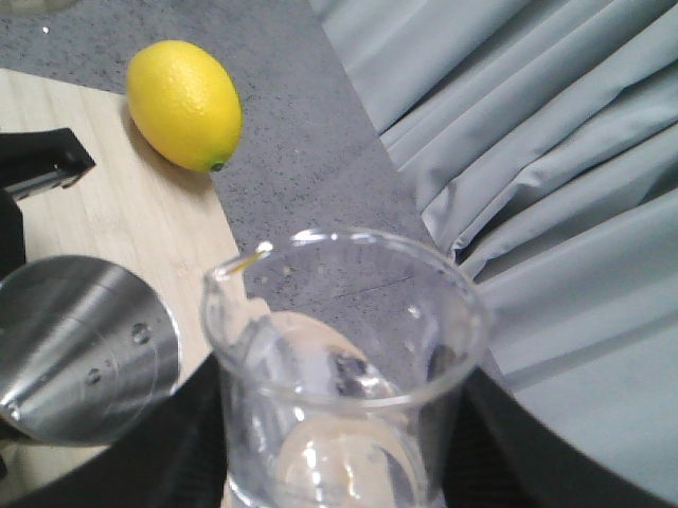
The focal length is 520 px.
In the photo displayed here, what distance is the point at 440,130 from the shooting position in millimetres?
627

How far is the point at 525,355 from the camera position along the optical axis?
0.596m

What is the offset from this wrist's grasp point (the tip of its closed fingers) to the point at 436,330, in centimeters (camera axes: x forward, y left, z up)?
(-0.8, -1.9, 1.3)

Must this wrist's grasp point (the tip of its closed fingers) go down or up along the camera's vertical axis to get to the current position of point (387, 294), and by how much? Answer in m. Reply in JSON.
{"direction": "up", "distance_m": 0.021}

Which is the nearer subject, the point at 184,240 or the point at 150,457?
the point at 150,457

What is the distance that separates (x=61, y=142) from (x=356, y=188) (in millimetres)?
383

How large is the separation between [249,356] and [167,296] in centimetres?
20.2

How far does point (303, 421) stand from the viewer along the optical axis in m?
0.085

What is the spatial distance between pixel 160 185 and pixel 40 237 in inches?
3.42

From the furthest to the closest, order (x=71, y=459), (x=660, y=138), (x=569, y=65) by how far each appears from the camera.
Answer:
(x=569, y=65), (x=660, y=138), (x=71, y=459)

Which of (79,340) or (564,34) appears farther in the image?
(564,34)

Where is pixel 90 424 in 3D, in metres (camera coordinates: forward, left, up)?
(0.144, 0.070, -0.050)

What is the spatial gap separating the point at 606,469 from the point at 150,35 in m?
0.452

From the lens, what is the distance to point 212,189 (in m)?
0.361

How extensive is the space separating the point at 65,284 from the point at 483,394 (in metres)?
0.123

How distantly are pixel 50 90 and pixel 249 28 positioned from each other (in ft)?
0.995

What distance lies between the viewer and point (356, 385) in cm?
12.1

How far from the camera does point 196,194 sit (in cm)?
34.8

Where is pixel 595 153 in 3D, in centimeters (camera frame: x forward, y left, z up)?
(51.6, -25.0, 8.8)

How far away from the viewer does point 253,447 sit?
89mm

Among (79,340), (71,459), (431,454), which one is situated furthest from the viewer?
(71,459)

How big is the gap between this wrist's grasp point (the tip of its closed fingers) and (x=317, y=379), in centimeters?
0.8

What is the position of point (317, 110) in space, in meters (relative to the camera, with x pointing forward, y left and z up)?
(0.583, 0.029, 0.149)

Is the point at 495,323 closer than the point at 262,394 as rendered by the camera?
No

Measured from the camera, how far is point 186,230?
0.326 meters

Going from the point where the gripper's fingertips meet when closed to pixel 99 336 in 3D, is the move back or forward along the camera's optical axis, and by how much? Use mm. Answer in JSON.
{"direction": "forward", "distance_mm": 42}

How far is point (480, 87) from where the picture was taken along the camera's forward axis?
23.42 inches
